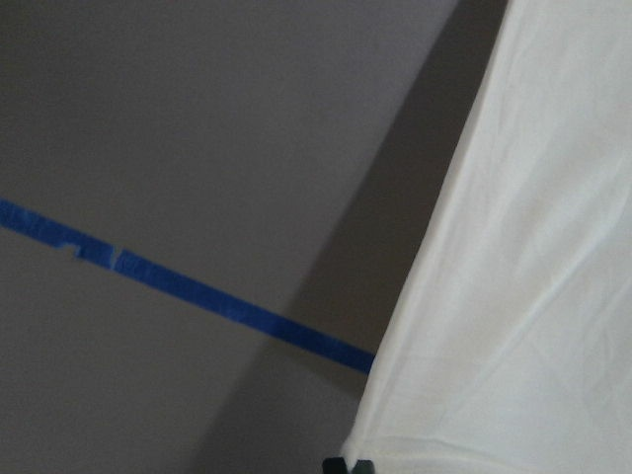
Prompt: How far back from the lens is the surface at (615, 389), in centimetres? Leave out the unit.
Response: 24.3

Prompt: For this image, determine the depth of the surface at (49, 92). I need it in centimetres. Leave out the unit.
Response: 18.0

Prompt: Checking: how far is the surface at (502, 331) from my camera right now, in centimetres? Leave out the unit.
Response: 21.7

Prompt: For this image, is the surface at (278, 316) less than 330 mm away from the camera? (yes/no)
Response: yes

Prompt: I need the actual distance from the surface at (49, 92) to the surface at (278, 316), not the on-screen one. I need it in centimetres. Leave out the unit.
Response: 13.1

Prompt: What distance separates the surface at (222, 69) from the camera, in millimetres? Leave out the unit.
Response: 192

